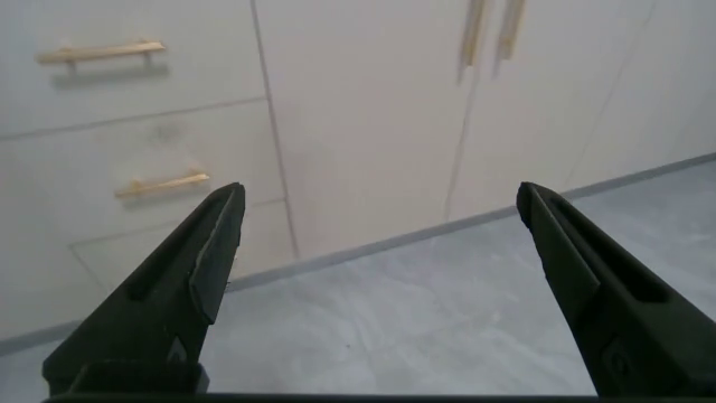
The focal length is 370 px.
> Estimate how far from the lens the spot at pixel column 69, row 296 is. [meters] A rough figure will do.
Depth: 0.76 m.
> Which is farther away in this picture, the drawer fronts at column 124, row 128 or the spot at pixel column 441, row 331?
The spot at pixel column 441, row 331 is the farther one.
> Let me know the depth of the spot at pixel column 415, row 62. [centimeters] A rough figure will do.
Close to 68 cm.
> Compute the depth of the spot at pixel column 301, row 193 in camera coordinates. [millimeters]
Depth: 792 mm.
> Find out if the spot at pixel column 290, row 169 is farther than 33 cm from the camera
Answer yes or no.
Yes.
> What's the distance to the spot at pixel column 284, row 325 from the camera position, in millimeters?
The camera is 914 mm from the spot at pixel column 284, row 325.
